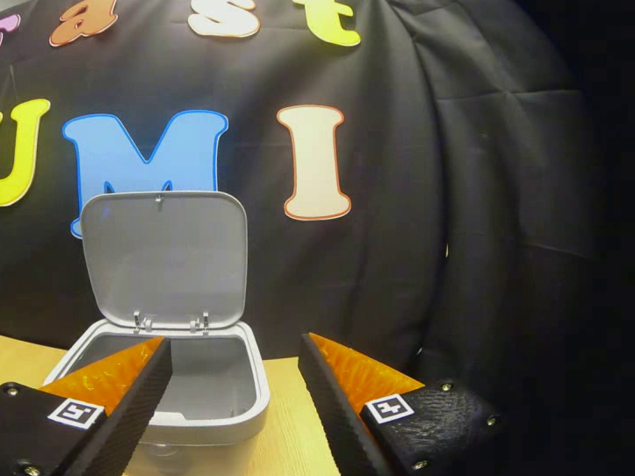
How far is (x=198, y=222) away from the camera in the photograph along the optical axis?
28.5 cm

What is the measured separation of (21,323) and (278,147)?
0.80 meters

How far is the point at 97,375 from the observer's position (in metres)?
0.08

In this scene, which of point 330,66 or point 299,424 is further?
point 330,66

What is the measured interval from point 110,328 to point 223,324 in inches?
5.71

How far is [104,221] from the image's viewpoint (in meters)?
0.23

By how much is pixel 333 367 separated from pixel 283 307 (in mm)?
535

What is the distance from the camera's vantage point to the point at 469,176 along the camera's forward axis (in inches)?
25.11

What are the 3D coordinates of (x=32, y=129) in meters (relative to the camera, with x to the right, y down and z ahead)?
(-0.568, -0.261, 0.312)

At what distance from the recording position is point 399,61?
2.085 feet

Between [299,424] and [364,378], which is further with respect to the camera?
[299,424]

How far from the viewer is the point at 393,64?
0.63m

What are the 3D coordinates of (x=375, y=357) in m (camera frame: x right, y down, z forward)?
(0.193, 0.388, 0.754)

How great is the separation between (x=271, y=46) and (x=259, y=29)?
0.07 meters

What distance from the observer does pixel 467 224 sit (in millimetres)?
658

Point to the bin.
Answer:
[206, 417]

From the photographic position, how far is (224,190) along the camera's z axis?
532 mm

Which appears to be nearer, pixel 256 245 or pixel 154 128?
pixel 154 128
